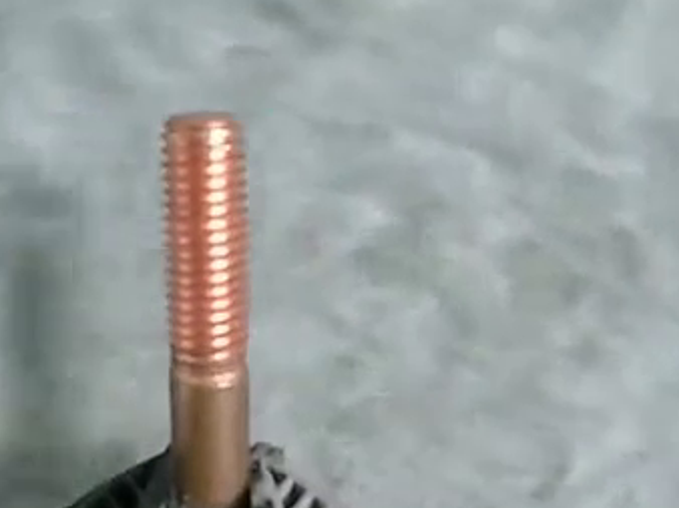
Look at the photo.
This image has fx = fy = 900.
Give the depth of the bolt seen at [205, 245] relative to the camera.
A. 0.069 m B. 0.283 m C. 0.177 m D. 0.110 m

D

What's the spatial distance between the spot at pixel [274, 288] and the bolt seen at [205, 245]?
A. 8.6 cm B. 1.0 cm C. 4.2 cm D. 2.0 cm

C

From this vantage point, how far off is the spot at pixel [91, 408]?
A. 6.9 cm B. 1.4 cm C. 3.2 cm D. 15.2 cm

D

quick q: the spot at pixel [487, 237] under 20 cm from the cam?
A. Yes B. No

A

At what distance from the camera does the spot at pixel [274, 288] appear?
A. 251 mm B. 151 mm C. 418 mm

B

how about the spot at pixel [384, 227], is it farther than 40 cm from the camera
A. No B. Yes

A

